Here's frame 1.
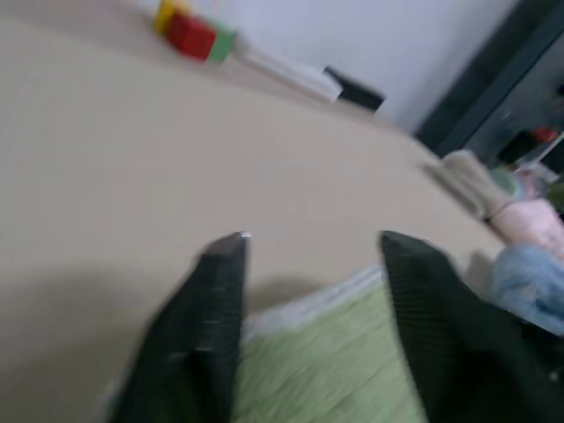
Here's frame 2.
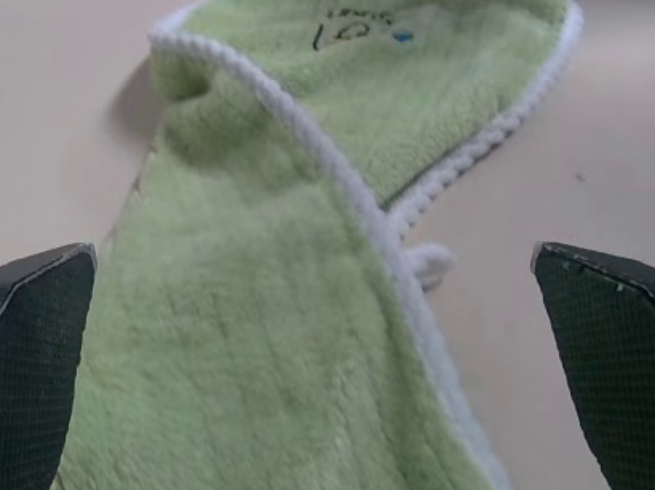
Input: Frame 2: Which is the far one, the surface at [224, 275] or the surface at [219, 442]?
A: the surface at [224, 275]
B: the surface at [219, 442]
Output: A
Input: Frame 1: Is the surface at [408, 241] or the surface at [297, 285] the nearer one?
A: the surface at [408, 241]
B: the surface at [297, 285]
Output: A
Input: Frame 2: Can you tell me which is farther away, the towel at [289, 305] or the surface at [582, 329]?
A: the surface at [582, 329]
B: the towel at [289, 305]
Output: B
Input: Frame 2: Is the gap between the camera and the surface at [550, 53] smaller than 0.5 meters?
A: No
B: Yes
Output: B
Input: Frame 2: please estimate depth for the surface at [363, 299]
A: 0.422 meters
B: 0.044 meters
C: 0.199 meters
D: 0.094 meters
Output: C
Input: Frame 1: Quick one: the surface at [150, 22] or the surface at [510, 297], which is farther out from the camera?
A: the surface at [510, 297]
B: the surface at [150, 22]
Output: B
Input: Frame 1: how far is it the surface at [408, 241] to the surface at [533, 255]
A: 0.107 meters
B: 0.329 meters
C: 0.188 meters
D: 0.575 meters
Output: B
